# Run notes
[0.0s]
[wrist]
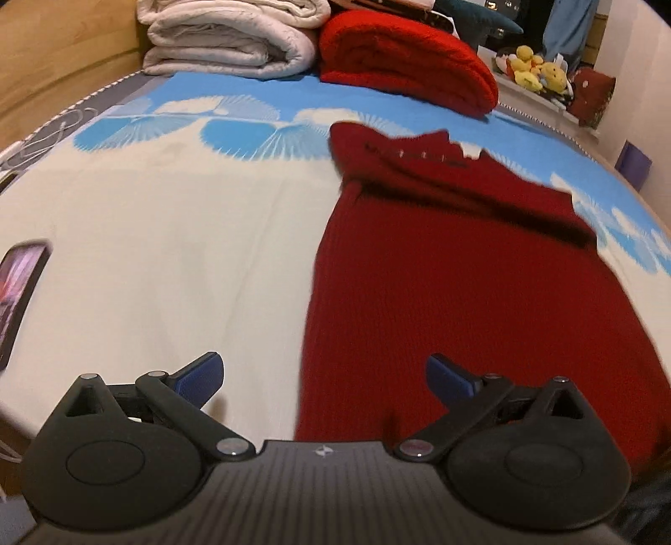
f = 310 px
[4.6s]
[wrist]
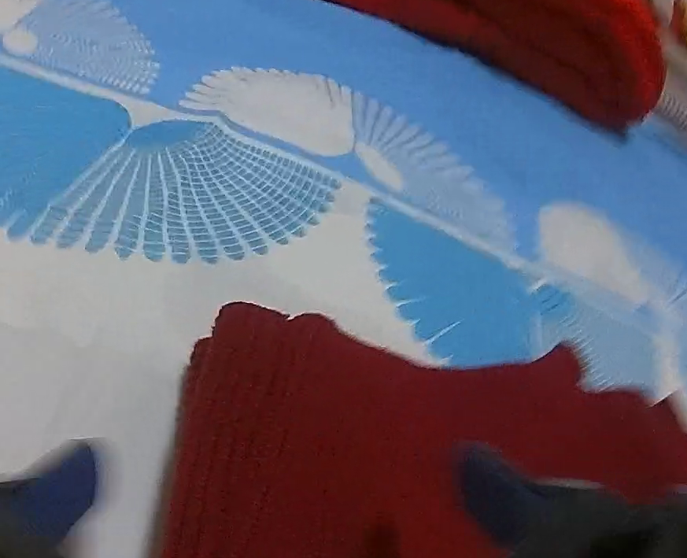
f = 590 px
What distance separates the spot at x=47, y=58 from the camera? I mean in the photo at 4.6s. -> Seen from the camera, the spot at x=47, y=58 lies at a depth of 38.6 centimetres.
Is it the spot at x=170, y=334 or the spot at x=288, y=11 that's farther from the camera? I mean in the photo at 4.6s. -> Of the spot at x=170, y=334 and the spot at x=288, y=11, the one sitting further away is the spot at x=288, y=11.
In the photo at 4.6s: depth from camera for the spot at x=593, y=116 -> The distance between the camera and the spot at x=593, y=116 comes out to 83.1 centimetres.
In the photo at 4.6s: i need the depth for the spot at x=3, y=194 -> The spot at x=3, y=194 sits 28.1 centimetres from the camera.
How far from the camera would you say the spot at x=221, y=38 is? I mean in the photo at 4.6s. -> From where the picture was taken, the spot at x=221, y=38 is about 51.5 centimetres away.
